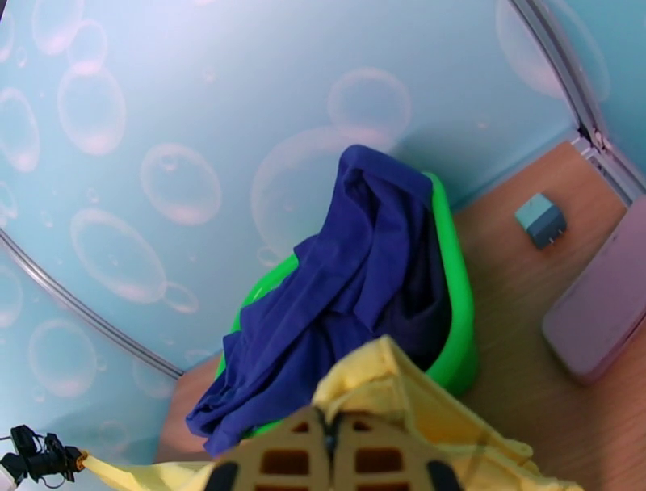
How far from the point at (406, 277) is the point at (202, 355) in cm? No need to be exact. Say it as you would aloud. seventy-five centimetres
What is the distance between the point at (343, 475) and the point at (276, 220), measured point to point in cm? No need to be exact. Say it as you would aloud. forty-nine centimetres
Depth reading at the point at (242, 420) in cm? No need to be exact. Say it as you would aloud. twenty-seven centimetres
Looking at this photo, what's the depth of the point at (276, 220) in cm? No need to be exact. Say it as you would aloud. fifty-three centimetres
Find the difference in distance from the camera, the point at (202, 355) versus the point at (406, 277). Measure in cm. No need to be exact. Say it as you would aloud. fifty-six centimetres
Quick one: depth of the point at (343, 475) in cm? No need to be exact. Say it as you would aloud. six centimetres
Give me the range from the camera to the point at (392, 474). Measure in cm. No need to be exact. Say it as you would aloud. six centimetres
